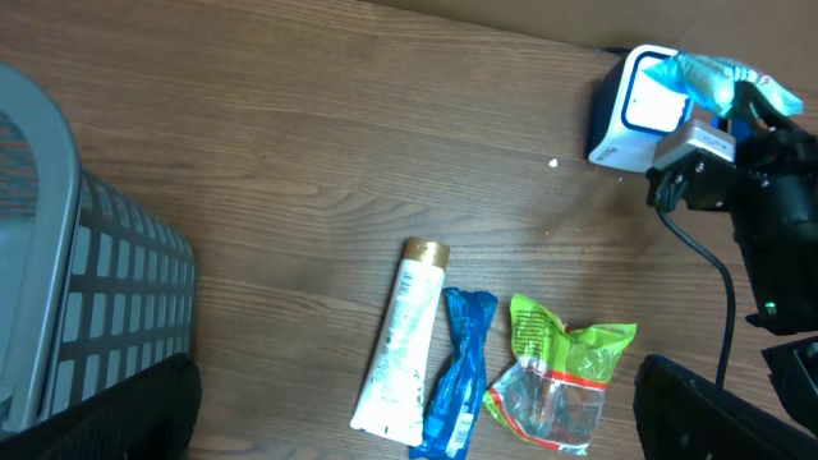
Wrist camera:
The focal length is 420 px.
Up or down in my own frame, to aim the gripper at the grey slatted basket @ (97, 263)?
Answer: down
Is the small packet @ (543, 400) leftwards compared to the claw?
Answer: no
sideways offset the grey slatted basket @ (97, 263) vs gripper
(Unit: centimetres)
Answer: left 18.6 cm
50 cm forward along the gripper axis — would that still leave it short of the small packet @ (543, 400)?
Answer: no
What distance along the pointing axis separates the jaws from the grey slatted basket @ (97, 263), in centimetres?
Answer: 14.0 cm
